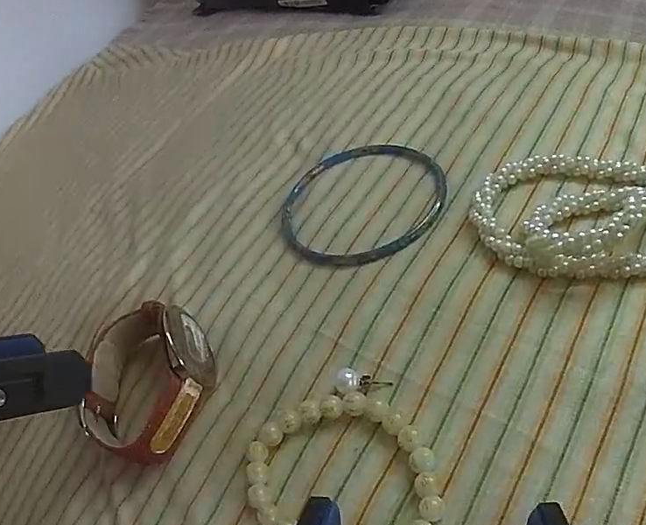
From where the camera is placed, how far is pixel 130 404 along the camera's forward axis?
0.651 feet

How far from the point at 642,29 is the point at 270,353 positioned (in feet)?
0.93

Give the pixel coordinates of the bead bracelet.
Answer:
(347, 471)

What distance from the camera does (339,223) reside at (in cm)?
22.0

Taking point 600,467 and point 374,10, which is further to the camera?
point 374,10

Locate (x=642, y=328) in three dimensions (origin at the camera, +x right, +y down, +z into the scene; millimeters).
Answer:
(99, 18, 147)

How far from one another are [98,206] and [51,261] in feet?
0.14

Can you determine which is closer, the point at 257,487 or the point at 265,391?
the point at 257,487

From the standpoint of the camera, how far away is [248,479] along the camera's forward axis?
0.527ft

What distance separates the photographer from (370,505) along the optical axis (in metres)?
0.14

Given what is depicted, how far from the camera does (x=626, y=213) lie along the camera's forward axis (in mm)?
159

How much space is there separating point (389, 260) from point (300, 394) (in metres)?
0.06

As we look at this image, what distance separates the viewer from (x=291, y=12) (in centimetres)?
39.8

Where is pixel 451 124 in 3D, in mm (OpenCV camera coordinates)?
(56, -65, 240)

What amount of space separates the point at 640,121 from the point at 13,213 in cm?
38.9

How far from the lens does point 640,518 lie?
0.369 feet

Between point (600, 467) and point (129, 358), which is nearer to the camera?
point (600, 467)

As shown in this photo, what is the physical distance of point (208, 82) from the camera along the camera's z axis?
1.142 feet
